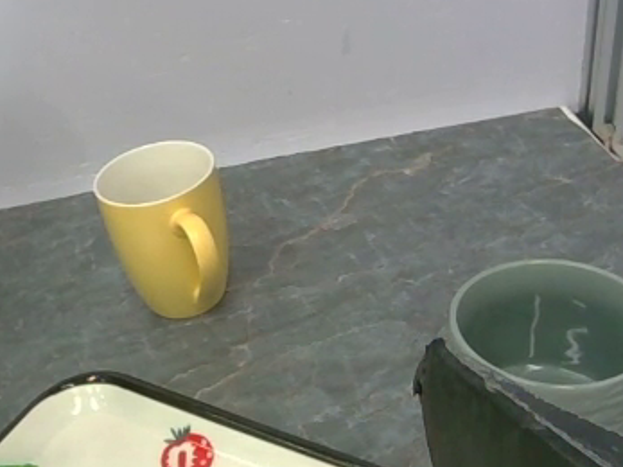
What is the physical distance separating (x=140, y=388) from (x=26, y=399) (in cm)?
8.4

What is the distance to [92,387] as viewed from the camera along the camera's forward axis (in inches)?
18.19

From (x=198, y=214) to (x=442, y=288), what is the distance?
170mm

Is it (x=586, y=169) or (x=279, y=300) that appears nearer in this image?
(x=279, y=300)

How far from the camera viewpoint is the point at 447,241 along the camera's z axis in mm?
568

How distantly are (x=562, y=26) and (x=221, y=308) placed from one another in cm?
38.8

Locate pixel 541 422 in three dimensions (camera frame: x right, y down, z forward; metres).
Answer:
(0.030, 0.025, 0.105)

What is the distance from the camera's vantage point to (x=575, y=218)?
0.571 metres

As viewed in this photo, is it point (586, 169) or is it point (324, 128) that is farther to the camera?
point (324, 128)

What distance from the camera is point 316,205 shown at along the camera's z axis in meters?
0.627

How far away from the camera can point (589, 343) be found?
1.291 ft

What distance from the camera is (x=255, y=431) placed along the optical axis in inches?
16.80

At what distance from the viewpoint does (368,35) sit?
0.679 meters

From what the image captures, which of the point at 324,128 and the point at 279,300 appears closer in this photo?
the point at 279,300

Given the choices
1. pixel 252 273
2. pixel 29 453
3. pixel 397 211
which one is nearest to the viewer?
pixel 29 453

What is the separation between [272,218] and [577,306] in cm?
27.8

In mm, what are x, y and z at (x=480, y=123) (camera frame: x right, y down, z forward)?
(142, -94, 701)

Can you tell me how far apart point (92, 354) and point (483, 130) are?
0.382 meters

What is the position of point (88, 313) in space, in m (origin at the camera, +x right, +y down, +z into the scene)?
(-0.162, 0.058, 0.547)

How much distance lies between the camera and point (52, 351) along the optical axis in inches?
20.33

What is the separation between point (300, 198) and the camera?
2.089 ft

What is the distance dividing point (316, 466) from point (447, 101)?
414mm

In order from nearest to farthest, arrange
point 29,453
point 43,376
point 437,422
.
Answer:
1. point 437,422
2. point 29,453
3. point 43,376
